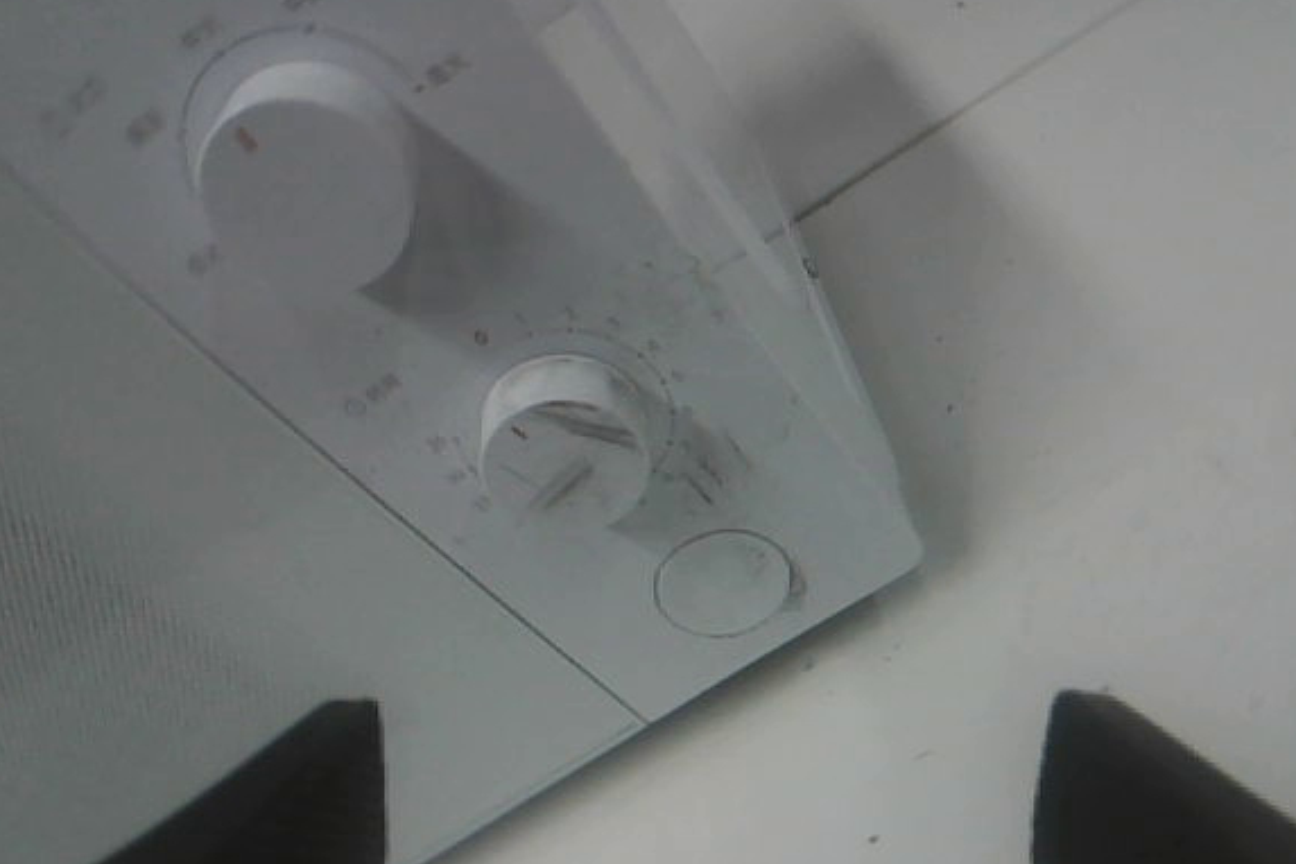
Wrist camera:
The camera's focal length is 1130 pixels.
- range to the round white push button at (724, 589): 28.9 centimetres.
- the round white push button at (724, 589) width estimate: 3.5 centimetres.
